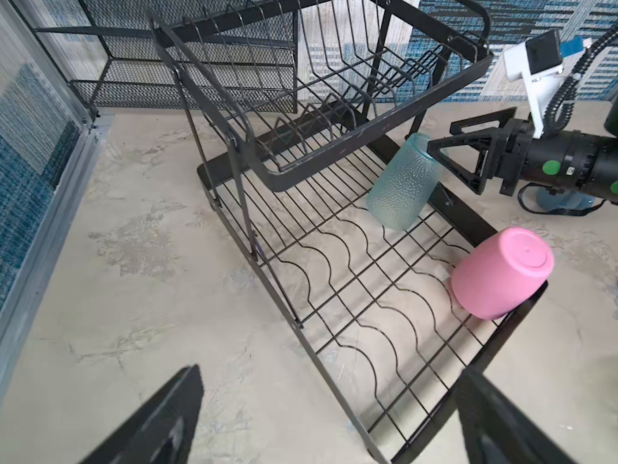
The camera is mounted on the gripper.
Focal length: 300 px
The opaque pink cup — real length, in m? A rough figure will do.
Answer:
about 0.12 metres
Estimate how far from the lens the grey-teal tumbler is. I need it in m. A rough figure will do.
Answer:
about 0.42 metres
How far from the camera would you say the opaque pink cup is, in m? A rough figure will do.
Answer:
about 0.31 metres
